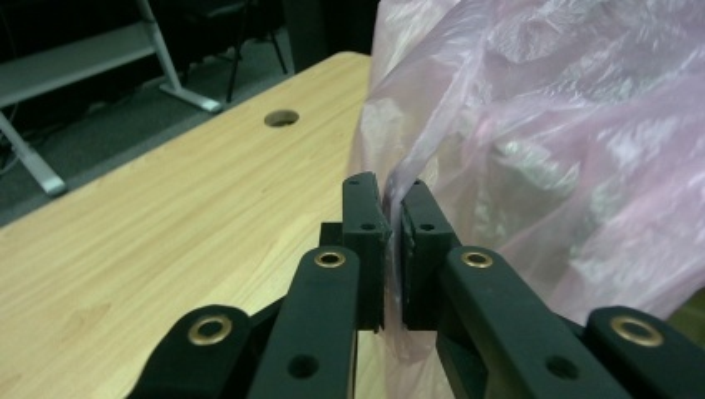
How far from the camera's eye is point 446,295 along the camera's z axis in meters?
0.071

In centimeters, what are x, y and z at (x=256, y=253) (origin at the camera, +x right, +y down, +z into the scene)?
(-8.6, 5.0, 33.0)

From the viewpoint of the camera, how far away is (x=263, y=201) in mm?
380

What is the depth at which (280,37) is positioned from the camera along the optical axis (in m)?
2.351

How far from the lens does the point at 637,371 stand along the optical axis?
48 mm

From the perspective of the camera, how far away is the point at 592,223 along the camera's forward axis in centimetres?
11.1

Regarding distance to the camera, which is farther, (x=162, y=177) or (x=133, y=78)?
(x=133, y=78)

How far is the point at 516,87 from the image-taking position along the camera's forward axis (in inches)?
5.59

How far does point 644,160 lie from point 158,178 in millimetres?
440

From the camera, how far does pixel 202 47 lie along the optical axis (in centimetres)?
210.8

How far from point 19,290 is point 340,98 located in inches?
16.74

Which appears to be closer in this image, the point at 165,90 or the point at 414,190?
the point at 414,190

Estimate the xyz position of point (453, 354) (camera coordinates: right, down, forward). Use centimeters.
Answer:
(2.0, 3.0, 6.9)

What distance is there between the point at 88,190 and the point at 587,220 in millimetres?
474

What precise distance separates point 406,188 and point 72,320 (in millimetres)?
319

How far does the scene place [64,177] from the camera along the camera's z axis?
1488 millimetres

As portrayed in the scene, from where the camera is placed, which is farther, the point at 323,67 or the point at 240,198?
the point at 323,67
